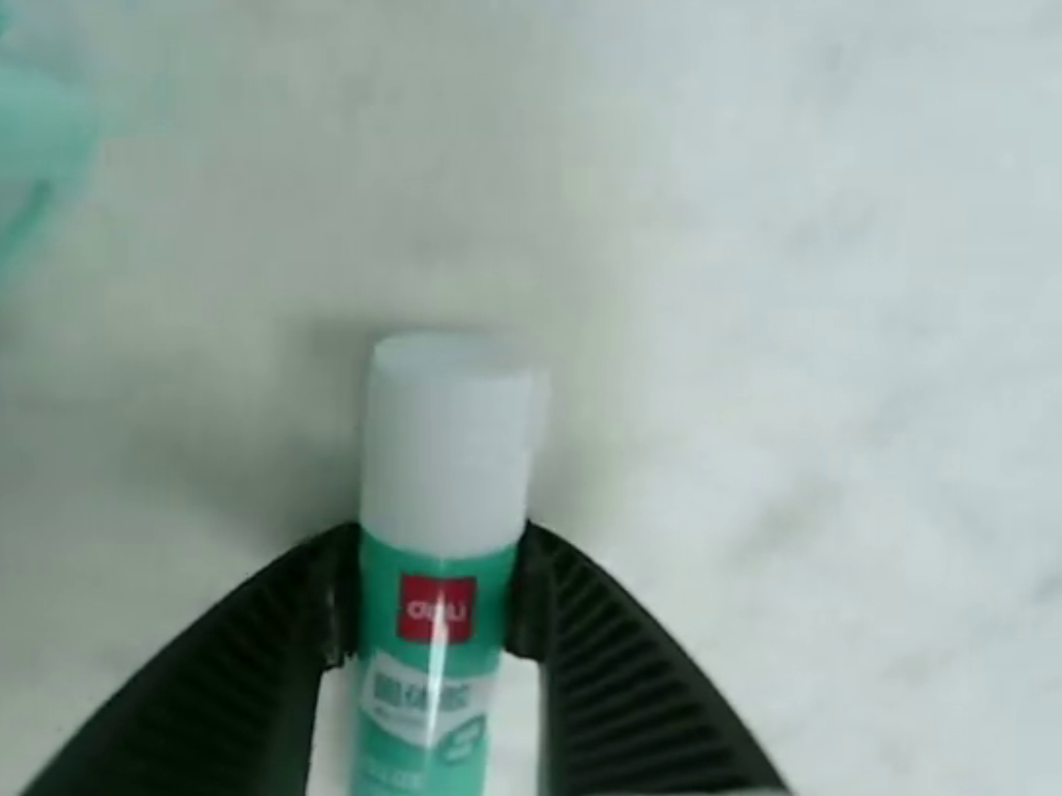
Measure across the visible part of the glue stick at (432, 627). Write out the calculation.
True span ~ 2.1 cm
Endpoints: (360, 621), (504, 633)
Span in pixels = sqrt((504 - 360)**2 + (633 - 621)**2) = 144 px
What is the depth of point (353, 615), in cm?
13.2
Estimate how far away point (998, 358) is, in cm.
12.3
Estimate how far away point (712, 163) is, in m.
0.12
